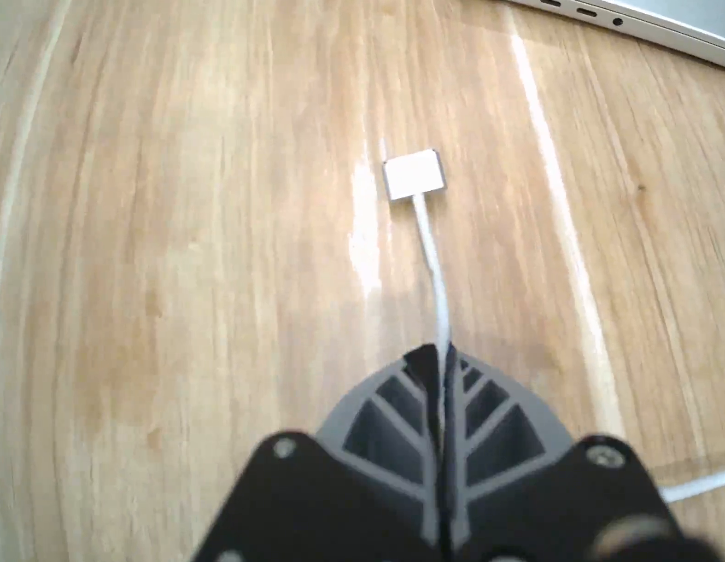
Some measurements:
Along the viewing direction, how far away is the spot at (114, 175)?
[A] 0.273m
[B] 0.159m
[B] 0.159m
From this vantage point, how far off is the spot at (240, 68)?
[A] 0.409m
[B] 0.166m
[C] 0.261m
[B] 0.166m
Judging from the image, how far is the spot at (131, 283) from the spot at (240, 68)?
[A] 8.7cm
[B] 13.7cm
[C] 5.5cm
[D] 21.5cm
[A] 8.7cm
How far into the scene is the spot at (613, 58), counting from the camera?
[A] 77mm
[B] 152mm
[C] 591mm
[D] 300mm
[B] 152mm
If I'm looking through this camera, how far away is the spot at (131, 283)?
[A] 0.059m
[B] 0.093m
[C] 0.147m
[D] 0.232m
[C] 0.147m
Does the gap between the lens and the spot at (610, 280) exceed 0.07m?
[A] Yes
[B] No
[A] Yes
